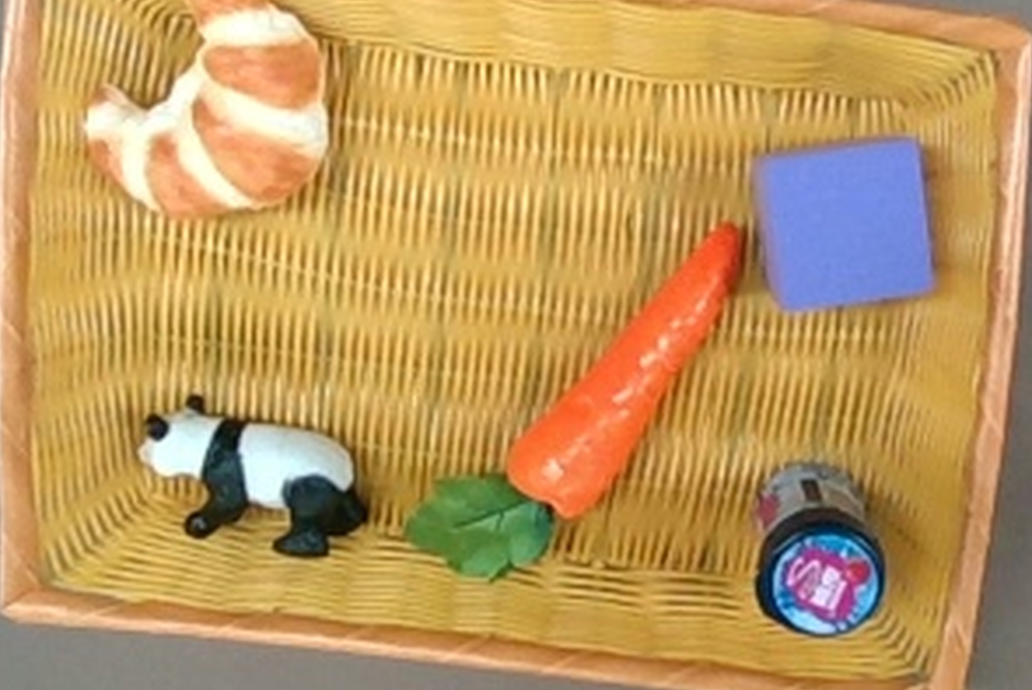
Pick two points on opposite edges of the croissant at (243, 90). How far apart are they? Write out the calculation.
Real size ≈ 9.5 cm
Edge pixels: (146, 205), (298, 27)
Size in the image = √((298 − 146)² + (205 − 27)²) = 234 px
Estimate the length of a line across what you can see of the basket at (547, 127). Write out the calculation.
Real size ≈ 39.5 cm
Edge pixels: (0, 257), (1008, 366)
Size in the image = √((1008 − 0)² + (366 − 257)²) = 1014 px
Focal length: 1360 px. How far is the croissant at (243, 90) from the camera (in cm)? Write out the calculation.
Distance = focal length × real size ÷ size in the image = 1360 × 9.5 ÷ 234 = 55.2 cm
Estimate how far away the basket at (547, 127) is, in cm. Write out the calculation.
Distance = focal length × real size ÷ size in the image = 1360 × 39.5 ÷ 1014 = 53.0 cm
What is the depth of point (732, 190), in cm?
58.6
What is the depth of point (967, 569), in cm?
54.2
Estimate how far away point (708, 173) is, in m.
0.58
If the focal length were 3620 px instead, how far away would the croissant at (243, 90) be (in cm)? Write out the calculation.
Distance = focal length × real size ÷ size in the image = 3620 × 9.5 ÷ 234 = 147.0 cm
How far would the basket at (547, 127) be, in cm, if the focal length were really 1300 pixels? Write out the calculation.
Distance = focal length × real size ÷ size in the image = 1300 × 39.5 ÷ 1014 = 50.6 cm
